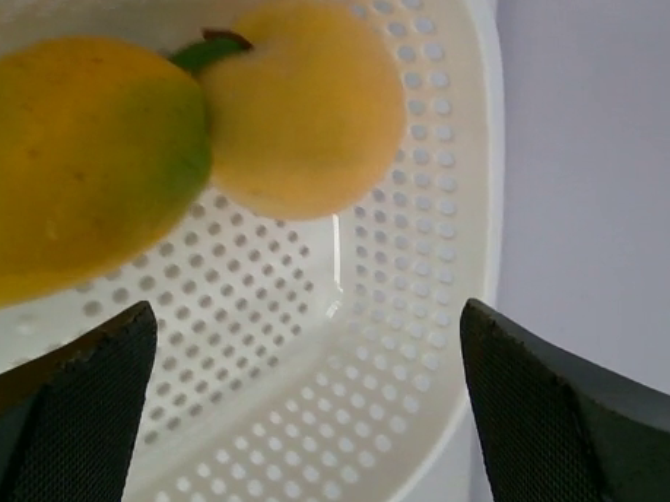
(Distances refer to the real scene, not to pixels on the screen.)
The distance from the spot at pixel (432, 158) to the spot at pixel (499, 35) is 16.9 centimetres.
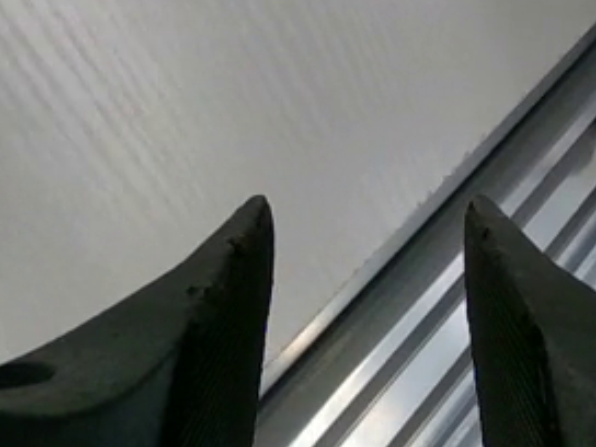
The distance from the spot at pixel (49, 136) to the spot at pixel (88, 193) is 2.0 centimetres.
